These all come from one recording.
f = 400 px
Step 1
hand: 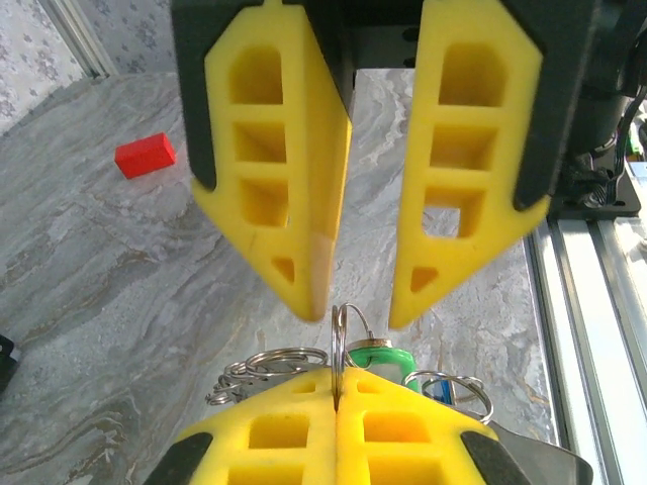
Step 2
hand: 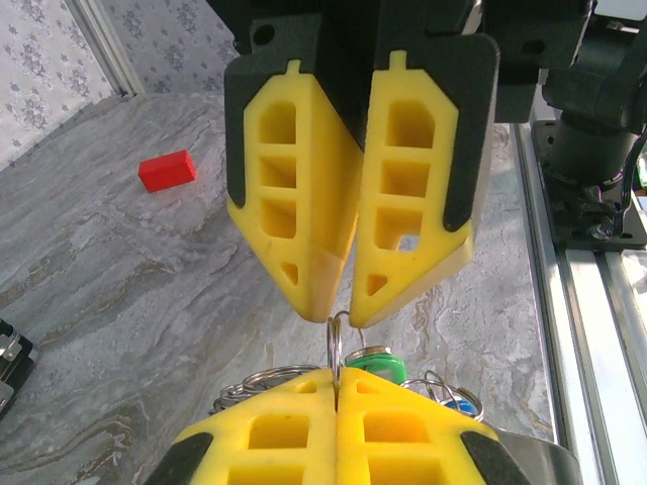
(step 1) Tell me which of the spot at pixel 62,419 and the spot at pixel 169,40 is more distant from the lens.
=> the spot at pixel 169,40
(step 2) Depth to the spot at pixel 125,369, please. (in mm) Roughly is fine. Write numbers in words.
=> three hundred seventeen millimetres
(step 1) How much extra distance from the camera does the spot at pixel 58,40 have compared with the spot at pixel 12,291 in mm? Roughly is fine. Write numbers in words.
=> three hundred twenty-eight millimetres
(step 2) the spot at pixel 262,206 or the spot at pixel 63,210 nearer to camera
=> the spot at pixel 262,206
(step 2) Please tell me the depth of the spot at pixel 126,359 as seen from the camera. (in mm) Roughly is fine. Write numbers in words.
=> three hundred twenty-four millimetres
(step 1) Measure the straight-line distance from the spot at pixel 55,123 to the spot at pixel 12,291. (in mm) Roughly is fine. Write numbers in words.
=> three hundred forty-three millimetres
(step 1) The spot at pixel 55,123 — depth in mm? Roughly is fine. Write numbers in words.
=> six hundred four millimetres
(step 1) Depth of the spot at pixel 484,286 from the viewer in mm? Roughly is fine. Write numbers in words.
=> three hundred one millimetres
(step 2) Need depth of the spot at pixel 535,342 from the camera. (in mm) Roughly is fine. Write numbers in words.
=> two hundred eighty-three millimetres
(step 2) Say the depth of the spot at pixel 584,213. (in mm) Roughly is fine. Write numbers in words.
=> three hundred forty-eight millimetres
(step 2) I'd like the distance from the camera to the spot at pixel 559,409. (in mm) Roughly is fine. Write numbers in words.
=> two hundred fifty-one millimetres
